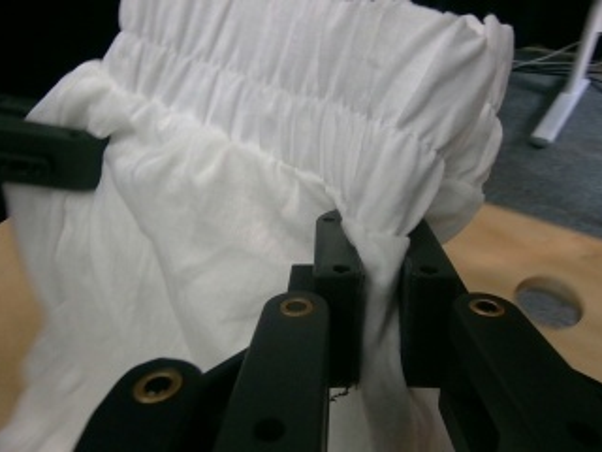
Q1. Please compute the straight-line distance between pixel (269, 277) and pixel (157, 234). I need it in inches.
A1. Looks like 2.0 in.

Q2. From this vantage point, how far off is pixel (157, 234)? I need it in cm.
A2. Close to 14.2 cm.

